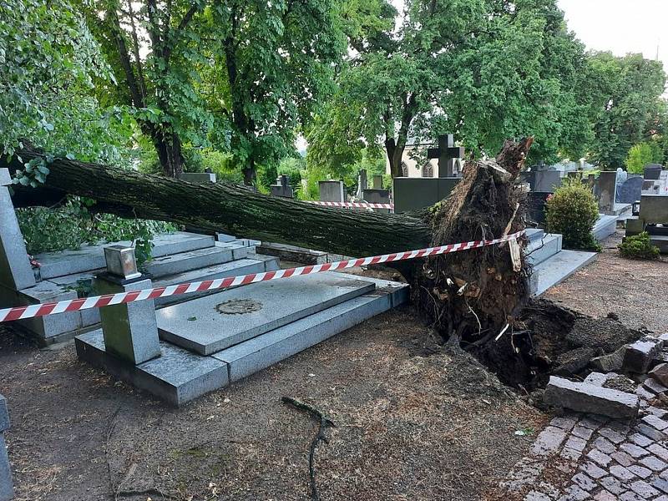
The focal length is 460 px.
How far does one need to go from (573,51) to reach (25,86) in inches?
745

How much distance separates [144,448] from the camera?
301 centimetres

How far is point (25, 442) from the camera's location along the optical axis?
317 centimetres

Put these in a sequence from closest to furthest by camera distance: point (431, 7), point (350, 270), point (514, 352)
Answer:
point (514, 352) → point (350, 270) → point (431, 7)

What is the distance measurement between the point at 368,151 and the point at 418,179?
1162 cm

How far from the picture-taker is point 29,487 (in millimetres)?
2697

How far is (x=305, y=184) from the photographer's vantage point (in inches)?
890

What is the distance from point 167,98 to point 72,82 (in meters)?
3.02

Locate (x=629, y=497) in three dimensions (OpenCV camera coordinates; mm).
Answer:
(1544, 1291, 2404)

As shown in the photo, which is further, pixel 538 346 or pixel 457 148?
pixel 457 148

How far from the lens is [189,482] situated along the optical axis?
266cm

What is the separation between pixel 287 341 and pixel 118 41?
8367 mm

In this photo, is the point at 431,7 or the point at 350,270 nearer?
the point at 350,270

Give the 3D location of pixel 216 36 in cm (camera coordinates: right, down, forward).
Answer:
(-235, -428, 919)

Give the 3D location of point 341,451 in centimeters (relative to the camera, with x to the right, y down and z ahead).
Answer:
(4, 126, 288)

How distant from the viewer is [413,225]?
5211mm

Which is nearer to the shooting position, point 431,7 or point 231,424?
point 231,424

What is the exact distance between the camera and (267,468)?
9.05ft

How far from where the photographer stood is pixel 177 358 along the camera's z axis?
3893 mm

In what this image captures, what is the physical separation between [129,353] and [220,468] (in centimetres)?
153

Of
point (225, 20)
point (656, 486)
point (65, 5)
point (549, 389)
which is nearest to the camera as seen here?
point (656, 486)

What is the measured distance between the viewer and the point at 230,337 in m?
4.07

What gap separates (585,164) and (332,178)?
2530 cm
